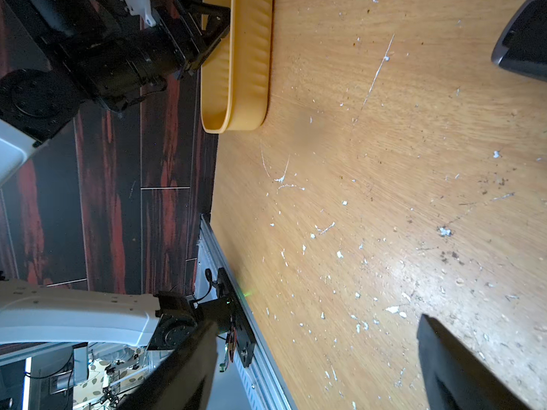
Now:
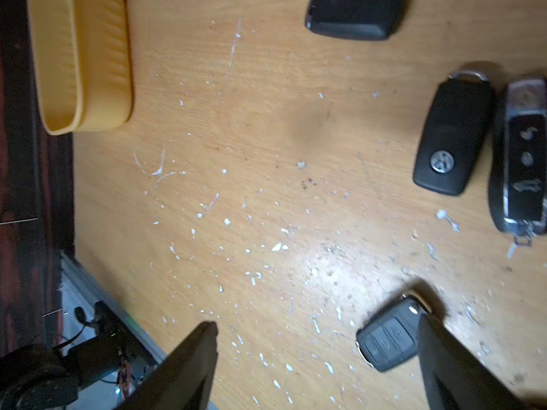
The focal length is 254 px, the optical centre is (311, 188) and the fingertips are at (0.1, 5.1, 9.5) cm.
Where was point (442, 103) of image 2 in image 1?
out of view
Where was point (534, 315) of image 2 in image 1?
out of view
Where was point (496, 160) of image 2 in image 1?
out of view
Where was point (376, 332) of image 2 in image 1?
out of view
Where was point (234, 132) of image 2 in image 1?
[362, 165]
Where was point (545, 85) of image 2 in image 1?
out of view
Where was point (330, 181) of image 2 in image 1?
[486, 268]
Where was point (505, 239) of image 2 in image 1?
out of view
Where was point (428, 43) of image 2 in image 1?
out of view
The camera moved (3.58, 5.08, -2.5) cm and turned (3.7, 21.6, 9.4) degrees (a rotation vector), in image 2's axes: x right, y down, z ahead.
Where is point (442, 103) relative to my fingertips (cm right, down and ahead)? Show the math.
Same point in image 1: out of view, so can't triangulate
Estimated depth: about 15.1 cm
Right of the camera: about 7.8 cm
Down from the camera: about -4.8 cm
Offset = (right, down, depth) - fingertips = (7.8, -4.8, 15.1) - (0.1, 5.1, 9.5) = (7.7, -9.9, 5.6) cm
If I closed now, would that point be between the fingertips? no
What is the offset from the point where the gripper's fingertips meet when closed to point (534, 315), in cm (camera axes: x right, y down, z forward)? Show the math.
Same point in image 1: out of view, so can't triangulate
Estimated depth: about 14.8 cm
Right of the camera: about 13.1 cm
Down from the camera: about 6.9 cm
Offset = (right, down, depth) - fingertips = (13.1, 6.9, 14.8) - (0.1, 5.1, 9.5) = (13.0, 1.8, 5.3) cm
If I closed now, would that point be between the fingertips? no
